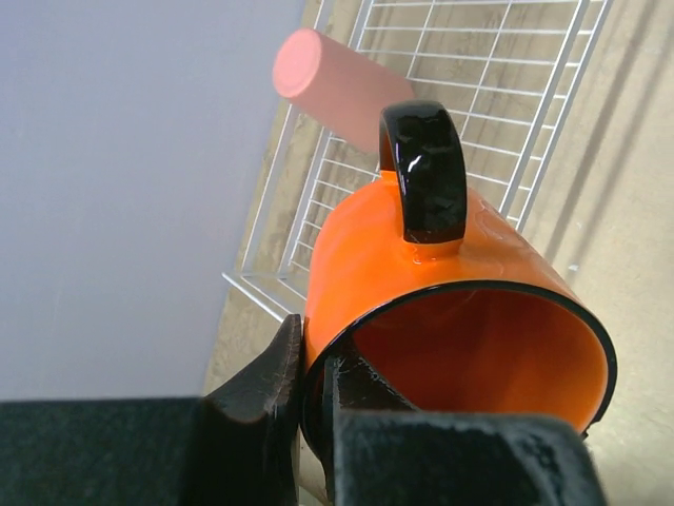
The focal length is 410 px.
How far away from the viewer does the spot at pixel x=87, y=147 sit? approx. 481 millimeters
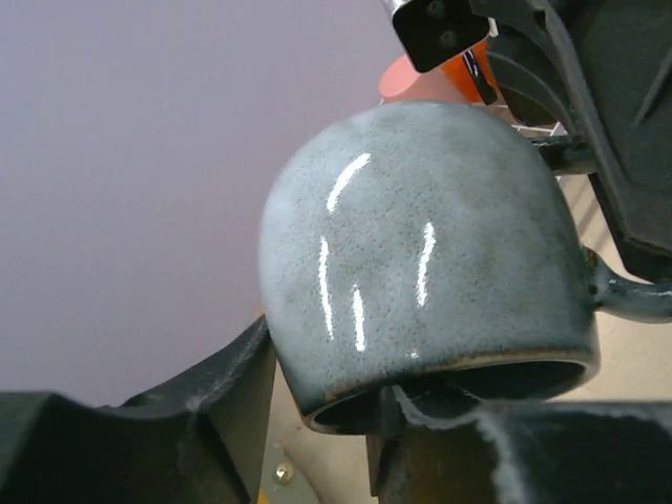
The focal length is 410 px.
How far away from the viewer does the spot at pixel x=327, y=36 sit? approx. 686 millimeters
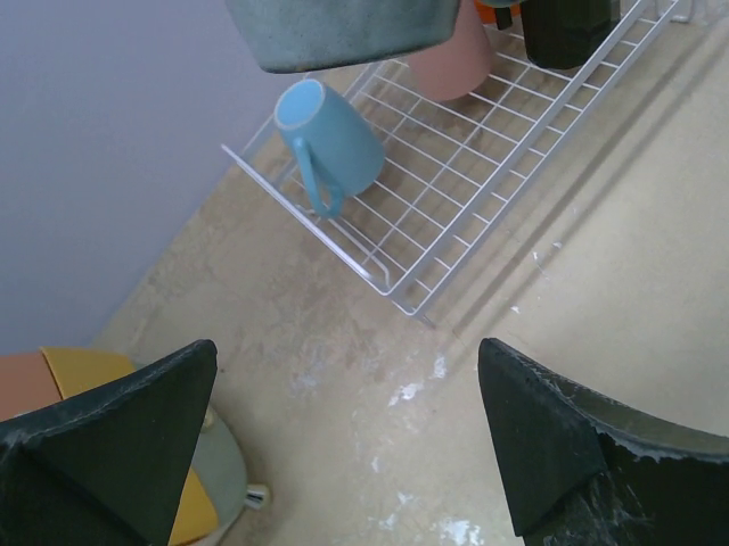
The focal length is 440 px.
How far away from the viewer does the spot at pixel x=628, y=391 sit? approx. 342 millimeters
